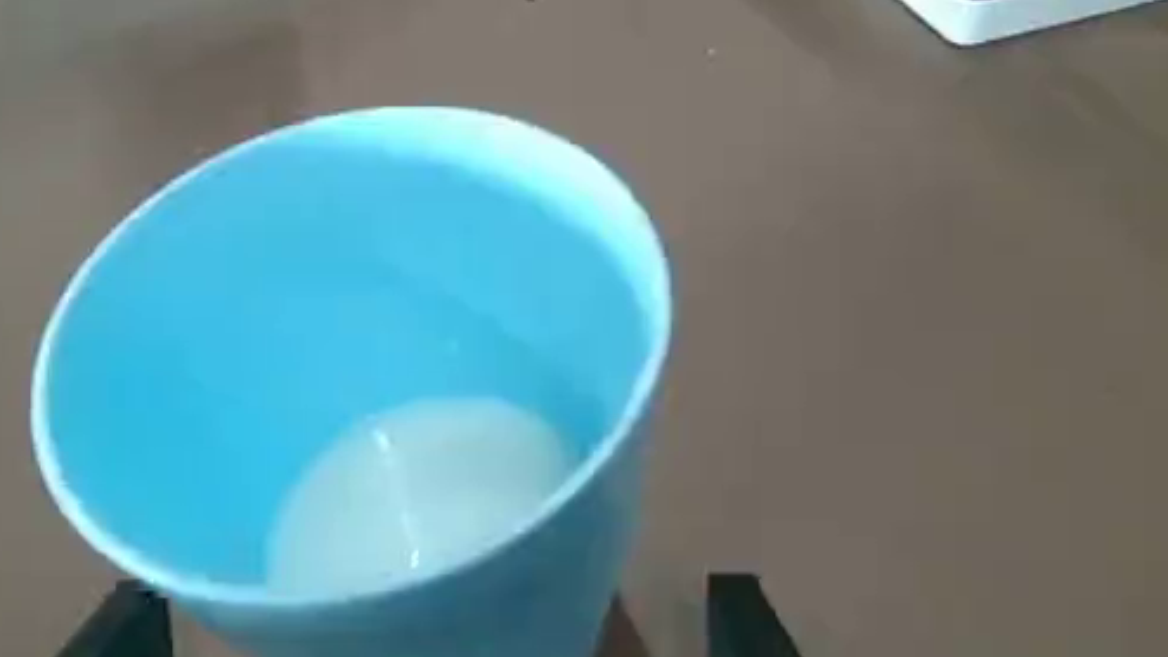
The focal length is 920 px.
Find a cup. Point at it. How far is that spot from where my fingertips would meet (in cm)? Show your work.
Where the fingertips would meet: pixel (447, 582), depth ≈ 15.6 cm
Cup: pixel (377, 376), depth ≈ 16.4 cm
Ahead = object depth - fingertip depth = 16.4 - 15.6 = 0.8 cm
Right of the fingertips ≈ -1.3 cm
Down from the fingertips ≈ -3.4 cm
Distance = sqrt(ahead^2 + right^2 + down^2) = sqrt(0.8^2 + (-1.3)^2 + (-3.4)^2) = 3.7 cm
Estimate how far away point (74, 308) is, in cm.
11.7
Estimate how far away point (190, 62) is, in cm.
31.8
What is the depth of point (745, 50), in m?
0.284
